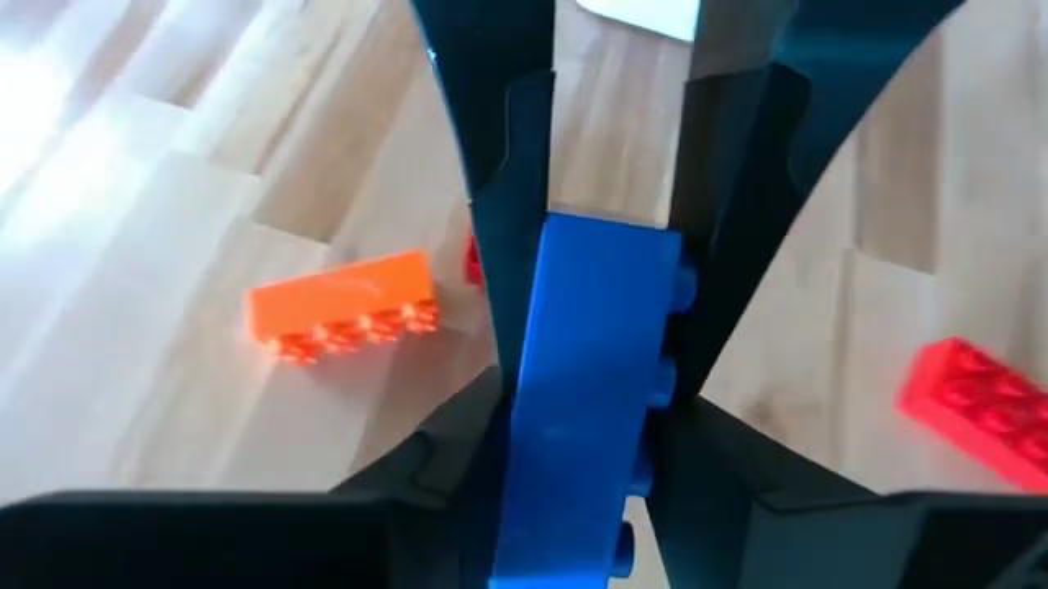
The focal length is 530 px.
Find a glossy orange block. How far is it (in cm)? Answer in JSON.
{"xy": [344, 308], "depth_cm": 19.0}
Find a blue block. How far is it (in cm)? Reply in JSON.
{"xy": [613, 283], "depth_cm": 7.8}
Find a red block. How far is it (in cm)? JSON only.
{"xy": [970, 398], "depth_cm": 19.5}
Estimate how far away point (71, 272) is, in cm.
21.5
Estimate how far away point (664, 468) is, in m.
0.084
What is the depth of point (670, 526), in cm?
8.2
